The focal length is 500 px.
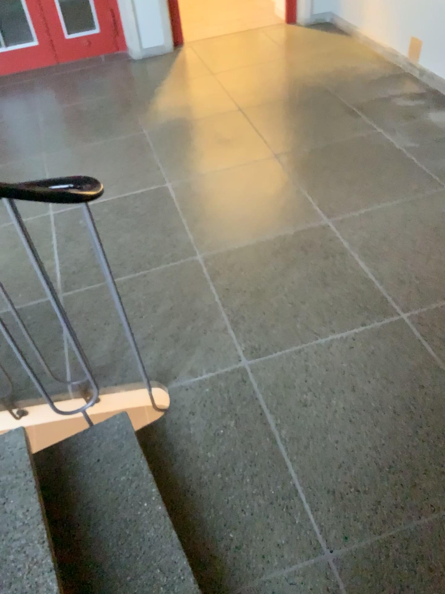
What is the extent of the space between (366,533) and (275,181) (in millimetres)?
1904

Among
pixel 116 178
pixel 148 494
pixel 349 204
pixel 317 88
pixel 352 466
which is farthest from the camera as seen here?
pixel 317 88

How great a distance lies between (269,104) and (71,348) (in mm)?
2395

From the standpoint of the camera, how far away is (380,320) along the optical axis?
2023mm

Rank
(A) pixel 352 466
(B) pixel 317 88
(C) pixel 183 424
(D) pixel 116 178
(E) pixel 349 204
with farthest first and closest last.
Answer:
1. (B) pixel 317 88
2. (D) pixel 116 178
3. (E) pixel 349 204
4. (C) pixel 183 424
5. (A) pixel 352 466

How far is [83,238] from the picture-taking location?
2611mm

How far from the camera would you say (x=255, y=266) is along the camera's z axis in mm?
2328

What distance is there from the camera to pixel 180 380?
191 cm

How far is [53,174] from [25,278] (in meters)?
0.92

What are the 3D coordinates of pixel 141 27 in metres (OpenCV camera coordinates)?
(-0.68, -2.23, 4.22)

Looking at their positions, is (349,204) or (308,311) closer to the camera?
(308,311)

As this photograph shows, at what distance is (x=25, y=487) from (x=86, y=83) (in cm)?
358

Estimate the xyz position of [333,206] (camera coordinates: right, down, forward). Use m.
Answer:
(0.58, -0.44, 2.59)

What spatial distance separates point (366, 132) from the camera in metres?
3.11

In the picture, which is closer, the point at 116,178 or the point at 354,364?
the point at 354,364

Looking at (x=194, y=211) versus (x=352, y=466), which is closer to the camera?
(x=352, y=466)

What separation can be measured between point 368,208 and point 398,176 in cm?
35

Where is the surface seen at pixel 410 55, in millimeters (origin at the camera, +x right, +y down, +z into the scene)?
(1342, -1669, 3541)

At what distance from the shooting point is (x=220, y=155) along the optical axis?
308 centimetres

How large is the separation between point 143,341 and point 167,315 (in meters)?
0.15

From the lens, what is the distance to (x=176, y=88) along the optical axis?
3.87m

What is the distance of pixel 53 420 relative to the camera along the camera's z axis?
1916mm

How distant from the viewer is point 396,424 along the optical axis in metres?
1.69
